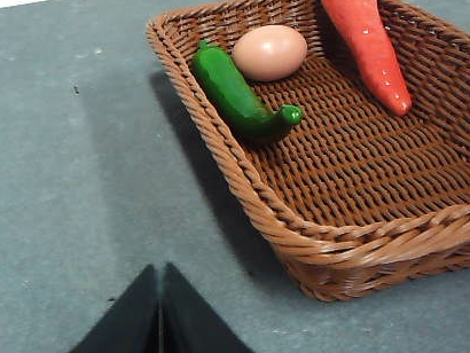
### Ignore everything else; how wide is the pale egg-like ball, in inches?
2.3

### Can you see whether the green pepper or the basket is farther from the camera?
green pepper

